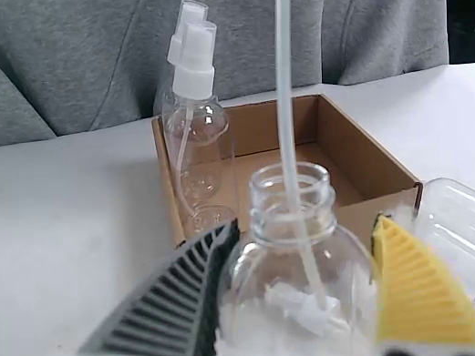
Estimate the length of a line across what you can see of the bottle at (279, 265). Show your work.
True size ≈ 3.6 cm
Endpoints: (225, 265), (375, 265)
Size in pixels = 375 - 225 = 150 px
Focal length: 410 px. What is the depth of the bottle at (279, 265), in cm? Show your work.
Depth = focal length * true size / size in pixels = 410 * 3.6 / 150 = 9.8 cm
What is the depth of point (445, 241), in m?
0.282
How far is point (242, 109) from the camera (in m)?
0.367
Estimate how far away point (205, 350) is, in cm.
8.1
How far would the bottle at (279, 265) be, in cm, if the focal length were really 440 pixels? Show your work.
Depth = focal length * true size / size in pixels = 440 * 3.6 / 150 = 10.6 cm
